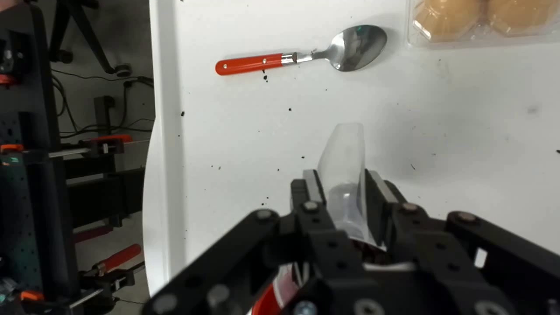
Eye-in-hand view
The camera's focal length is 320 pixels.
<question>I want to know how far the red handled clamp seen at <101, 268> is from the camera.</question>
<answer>510 mm</answer>
